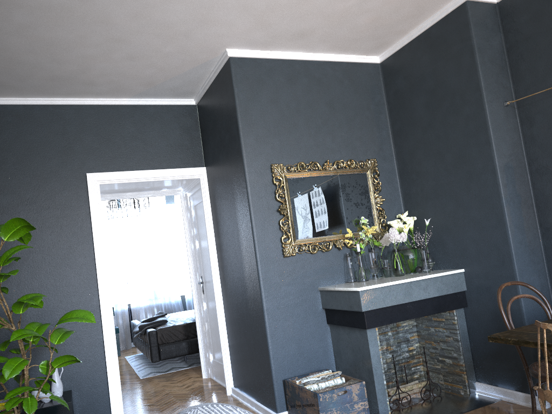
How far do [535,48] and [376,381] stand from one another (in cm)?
263

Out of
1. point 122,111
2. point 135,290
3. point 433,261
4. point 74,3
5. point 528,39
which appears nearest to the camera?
point 74,3

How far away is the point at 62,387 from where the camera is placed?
3900 mm

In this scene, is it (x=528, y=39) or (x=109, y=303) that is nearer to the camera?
(x=528, y=39)

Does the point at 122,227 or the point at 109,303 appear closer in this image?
the point at 109,303

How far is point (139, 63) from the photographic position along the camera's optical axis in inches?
156

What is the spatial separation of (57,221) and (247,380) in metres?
2.23

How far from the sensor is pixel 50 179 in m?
4.33

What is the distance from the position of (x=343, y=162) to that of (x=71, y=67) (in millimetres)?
2377

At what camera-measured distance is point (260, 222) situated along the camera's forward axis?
384cm

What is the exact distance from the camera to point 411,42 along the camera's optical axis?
4117 millimetres

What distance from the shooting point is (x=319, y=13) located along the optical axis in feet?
11.6

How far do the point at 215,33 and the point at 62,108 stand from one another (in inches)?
70.5

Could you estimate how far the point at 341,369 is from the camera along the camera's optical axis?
12.6 feet

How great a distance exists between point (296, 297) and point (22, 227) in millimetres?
2053

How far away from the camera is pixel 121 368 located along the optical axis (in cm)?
684

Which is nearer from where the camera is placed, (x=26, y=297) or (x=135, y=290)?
(x=26, y=297)

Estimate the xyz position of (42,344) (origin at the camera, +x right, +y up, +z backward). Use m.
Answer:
(-2.01, -1.12, -4.13)

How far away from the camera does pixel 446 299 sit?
373 centimetres

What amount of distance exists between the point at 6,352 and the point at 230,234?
212cm

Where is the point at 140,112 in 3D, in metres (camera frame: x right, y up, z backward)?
(-1.34, 1.01, -4.73)

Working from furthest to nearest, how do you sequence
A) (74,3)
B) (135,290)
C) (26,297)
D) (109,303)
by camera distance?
(135,290), (109,303), (26,297), (74,3)

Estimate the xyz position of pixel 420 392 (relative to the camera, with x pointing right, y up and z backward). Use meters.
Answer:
(1.14, -1.41, -3.78)
